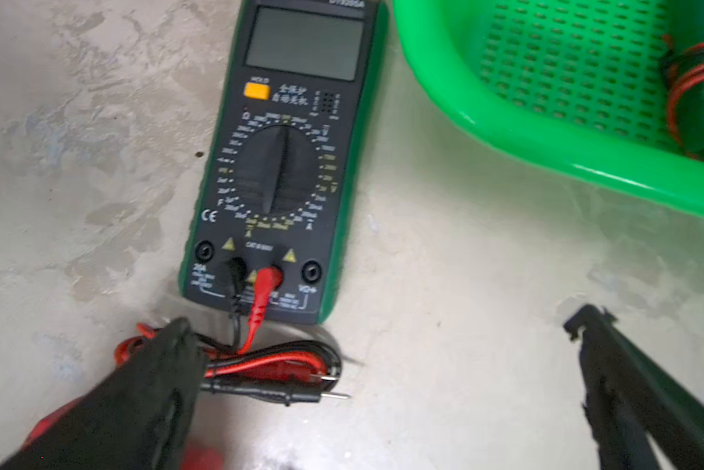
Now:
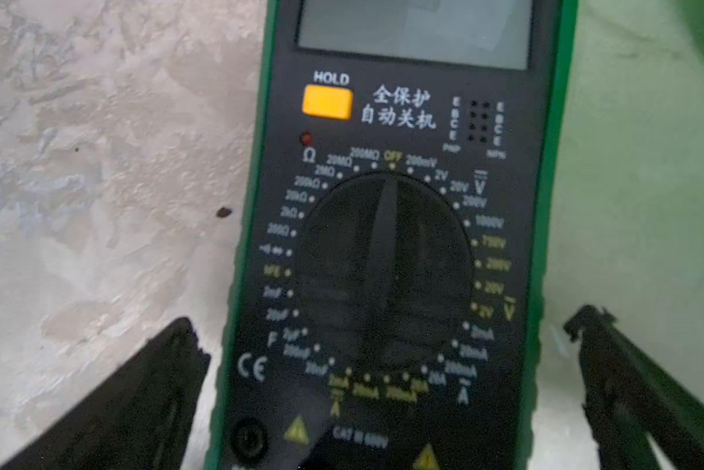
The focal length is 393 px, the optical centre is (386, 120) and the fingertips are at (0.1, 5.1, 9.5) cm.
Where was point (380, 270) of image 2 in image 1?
[275, 169]
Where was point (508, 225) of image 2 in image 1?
[336, 150]
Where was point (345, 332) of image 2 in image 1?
[256, 197]
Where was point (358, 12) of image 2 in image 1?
[276, 49]
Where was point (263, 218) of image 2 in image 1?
[220, 145]
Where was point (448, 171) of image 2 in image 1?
[311, 125]
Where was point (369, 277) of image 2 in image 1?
[269, 172]
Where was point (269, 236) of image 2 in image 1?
[223, 154]
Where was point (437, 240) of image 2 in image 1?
[303, 156]
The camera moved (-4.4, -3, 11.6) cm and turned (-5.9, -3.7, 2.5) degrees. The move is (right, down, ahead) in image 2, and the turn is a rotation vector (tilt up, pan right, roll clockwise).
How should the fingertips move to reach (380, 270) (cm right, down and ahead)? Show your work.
In image 1: (275, 169)
Lens distortion: small
Corrected for the turn = (275, 169) rotated by (5.9, 3.7, -2.5) degrees = (304, 132)
Parallax in y = 132 - 270 = -138 px
Pixels from centre = 132 - 120 = 12 px
Depth = (focal length * move down - pixels from centre * move ahead) / parallax = (393 * (-3) - 12 * 11.6) / (-138) = (-1179 - 139.2) / (-138) = -1318.2 / (-138) = 9.6 cm
Right of the camera: about -0.2 cm
Down from the camera: about 3.4 cm
From the fingertips = (right, down, depth) - fingertips = (-0.2, 3.4, 9.6) - (0.1, 5.1, 9.5) = (-0.3, -1.7, 0.1) cm
Between the fingers? maybe
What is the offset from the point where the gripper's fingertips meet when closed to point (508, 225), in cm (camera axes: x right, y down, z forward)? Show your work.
In image 1: (336, 150)
Lens distortion: small
Corrected for the turn = (336, 150) rotated by (5.9, 3.7, -2.5) degrees = (362, 111)
Parallax in x = 362 - 508 = -146 px
Pixels from centre = 362 - 386 = -24 px
Depth = (focal length * move right - pixels from centre * move ahead) / parallax = (393 * (-4.4) - (-24) * 11.6) / (-146) = (-1729.2 - (-278.4)) / (-146) = -1450.8 / (-146) = 9.9 cm
Right of the camera: about 3.1 cm
Down from the camera: about 2.5 cm
From the fingertips = (right, down, depth) - fingertips = (3.1, 2.5, 9.9) - (0.1, 5.1, 9.5) = (3.0, -2.6, 0.4) cm
Between the fingers? no
